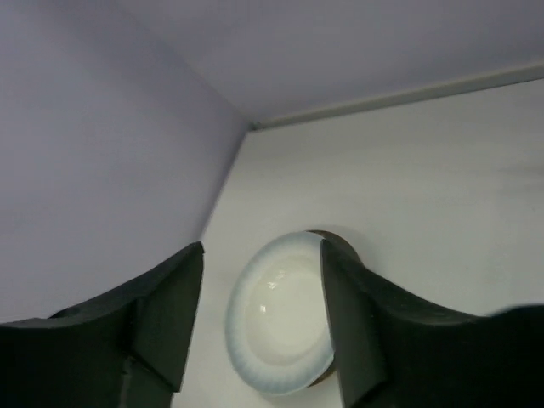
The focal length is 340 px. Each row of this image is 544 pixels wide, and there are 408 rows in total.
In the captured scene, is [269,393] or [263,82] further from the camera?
[263,82]

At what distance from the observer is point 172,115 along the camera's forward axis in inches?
28.73

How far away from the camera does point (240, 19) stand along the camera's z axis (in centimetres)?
57.5

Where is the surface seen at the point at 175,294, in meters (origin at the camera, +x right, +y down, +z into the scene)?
(-0.031, 0.028, 0.107)

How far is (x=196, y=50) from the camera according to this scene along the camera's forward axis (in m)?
0.69

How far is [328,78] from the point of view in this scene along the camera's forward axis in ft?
2.10

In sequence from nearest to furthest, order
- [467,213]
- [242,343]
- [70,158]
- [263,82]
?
[467,213], [242,343], [70,158], [263,82]

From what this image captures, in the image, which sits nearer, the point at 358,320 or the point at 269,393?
the point at 358,320

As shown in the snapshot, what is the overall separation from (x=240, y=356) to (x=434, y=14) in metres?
0.54

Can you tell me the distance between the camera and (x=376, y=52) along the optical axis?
54.5 cm

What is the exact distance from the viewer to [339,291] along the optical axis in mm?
110

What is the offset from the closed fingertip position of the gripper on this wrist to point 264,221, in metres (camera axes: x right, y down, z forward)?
(-0.012, 0.009, 0.483)

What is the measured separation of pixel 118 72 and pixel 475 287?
69.1cm

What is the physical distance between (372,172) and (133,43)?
53.4 centimetres

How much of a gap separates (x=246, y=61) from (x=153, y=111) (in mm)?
221

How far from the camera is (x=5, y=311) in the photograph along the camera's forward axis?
0.54 metres

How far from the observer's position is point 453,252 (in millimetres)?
392

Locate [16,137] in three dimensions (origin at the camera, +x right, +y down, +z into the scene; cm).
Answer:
(-42.1, -11.3, 54.4)

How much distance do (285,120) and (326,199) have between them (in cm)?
29.2

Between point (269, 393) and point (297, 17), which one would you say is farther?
point (297, 17)

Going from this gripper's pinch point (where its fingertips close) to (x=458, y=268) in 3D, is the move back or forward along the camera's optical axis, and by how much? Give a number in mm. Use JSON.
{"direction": "forward", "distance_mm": 232}

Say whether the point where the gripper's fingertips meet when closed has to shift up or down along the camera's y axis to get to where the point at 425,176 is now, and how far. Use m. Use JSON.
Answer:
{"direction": "up", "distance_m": 0.061}

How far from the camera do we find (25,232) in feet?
1.83

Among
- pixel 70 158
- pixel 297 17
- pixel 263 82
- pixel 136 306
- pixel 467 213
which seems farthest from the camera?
pixel 263 82

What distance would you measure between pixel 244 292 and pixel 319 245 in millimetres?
136

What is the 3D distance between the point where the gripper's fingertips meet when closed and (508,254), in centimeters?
33.1

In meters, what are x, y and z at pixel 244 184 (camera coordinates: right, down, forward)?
(-0.064, -0.049, 0.732)
